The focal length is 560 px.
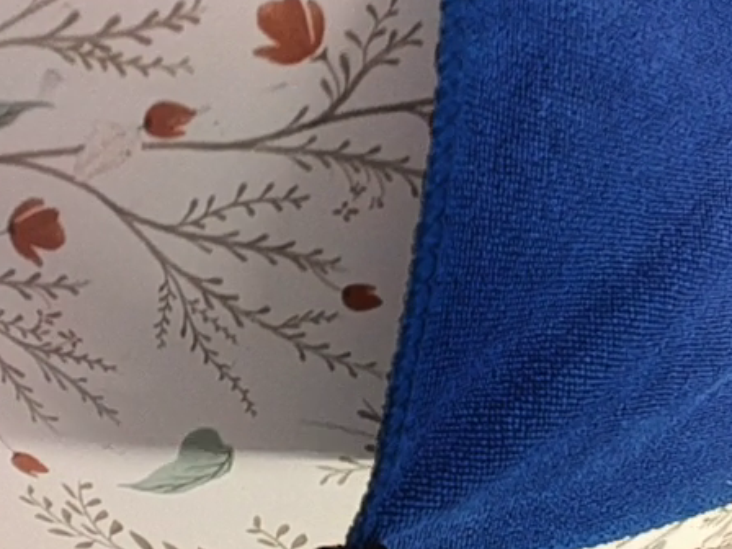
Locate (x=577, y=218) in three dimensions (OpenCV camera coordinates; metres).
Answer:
(0.041, -0.011, 0.102)

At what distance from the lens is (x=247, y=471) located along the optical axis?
11.5 centimetres

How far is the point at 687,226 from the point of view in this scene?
0.107 metres

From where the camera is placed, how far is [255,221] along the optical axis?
0.312 ft

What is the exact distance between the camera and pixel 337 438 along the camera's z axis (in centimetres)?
11.5

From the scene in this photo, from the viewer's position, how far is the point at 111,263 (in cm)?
9.3

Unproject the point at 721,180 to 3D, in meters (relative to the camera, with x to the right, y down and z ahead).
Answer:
(0.079, -0.021, 0.105)

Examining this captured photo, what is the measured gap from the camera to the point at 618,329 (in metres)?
0.112

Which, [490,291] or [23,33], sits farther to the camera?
[490,291]

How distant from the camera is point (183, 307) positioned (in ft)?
0.324

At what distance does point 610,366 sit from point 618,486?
3.9cm

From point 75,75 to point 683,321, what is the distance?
134mm

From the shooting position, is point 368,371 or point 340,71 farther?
point 368,371

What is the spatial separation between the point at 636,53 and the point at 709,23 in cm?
2.2

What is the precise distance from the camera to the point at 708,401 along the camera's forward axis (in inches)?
5.00

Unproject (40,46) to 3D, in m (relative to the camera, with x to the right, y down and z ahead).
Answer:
(-0.054, -0.039, 0.077)

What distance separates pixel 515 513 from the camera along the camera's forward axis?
0.120 metres

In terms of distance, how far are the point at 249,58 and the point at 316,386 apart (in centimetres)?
6.3

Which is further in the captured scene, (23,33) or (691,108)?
(691,108)

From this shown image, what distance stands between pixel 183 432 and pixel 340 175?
6.2cm

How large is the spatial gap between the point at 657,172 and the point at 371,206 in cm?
5.9
